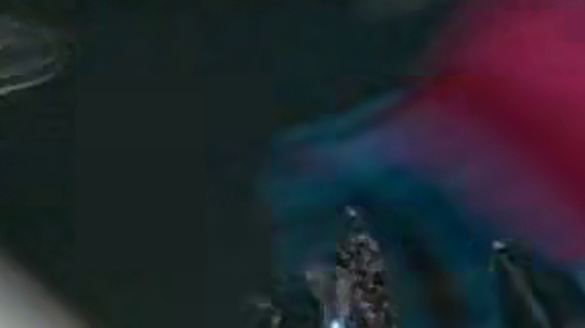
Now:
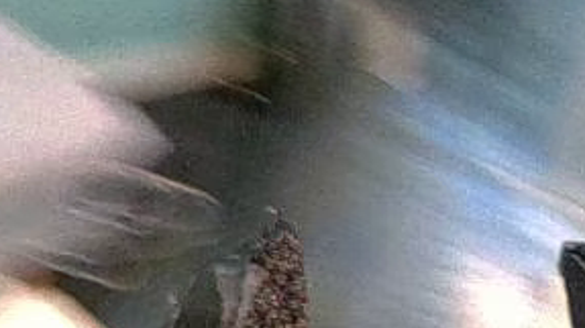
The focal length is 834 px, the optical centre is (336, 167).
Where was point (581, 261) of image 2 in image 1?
on the gripper
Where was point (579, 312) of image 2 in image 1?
on the gripper
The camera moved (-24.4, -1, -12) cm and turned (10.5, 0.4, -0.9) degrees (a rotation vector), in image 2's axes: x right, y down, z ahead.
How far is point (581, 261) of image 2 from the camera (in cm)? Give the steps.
In image 1: it moves with the camera, so can't triangulate
Estimated depth ≈ 10.5 cm
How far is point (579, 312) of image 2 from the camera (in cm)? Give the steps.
In image 1: it moves with the camera, so can't triangulate
Estimated depth ≈ 10.4 cm
